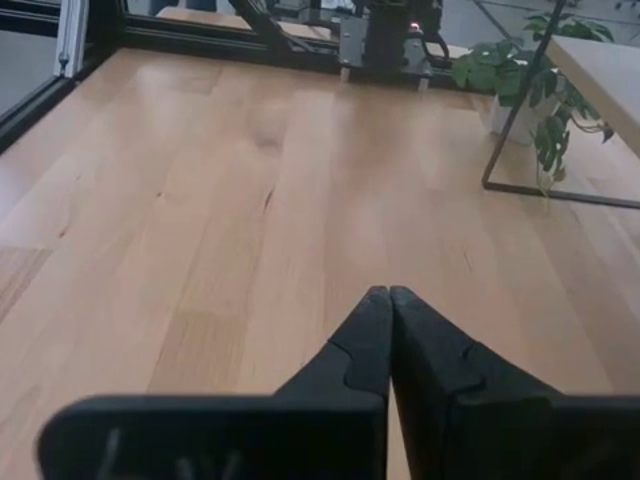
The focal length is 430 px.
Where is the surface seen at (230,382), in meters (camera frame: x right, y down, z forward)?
(-0.049, 0.079, 0.245)

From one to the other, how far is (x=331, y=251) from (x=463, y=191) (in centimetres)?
15.7

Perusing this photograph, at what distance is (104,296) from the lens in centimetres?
28.1

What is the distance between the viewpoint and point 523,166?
1.432 feet

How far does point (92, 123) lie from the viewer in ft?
1.401

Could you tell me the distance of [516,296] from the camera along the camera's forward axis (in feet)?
1.021

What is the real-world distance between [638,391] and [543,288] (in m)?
0.089

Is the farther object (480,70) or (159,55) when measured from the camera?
(159,55)

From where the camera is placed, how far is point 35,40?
1.811 feet

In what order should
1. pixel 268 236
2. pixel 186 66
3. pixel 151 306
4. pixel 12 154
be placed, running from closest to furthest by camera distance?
1. pixel 151 306
2. pixel 268 236
3. pixel 12 154
4. pixel 186 66

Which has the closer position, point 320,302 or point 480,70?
point 320,302

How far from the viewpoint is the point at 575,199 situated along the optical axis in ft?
1.336

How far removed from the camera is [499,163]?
1.433ft

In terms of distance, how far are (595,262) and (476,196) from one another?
114 mm

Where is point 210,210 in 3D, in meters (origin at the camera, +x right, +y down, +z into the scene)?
(-0.086, -0.024, 0.351)

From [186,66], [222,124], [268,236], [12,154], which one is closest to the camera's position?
[268,236]

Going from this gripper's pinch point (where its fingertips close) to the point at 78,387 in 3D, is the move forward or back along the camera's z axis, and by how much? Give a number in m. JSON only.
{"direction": "forward", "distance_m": 0.128}

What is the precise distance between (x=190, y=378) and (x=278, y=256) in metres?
0.107

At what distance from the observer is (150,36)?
0.558 meters

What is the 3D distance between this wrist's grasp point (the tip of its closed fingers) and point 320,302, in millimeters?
186

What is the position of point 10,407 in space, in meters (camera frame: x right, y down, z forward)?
(-0.154, 0.084, 0.227)

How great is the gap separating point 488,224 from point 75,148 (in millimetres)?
369

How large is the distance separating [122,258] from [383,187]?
0.725 ft

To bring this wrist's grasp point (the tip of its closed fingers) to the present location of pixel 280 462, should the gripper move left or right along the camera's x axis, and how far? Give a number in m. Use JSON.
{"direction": "left", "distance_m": 0.021}

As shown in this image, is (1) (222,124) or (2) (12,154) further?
(1) (222,124)

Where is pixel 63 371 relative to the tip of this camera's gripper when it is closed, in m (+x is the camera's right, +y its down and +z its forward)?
(-0.156, 0.053, 0.134)

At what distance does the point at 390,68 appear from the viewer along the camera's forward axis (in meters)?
0.552
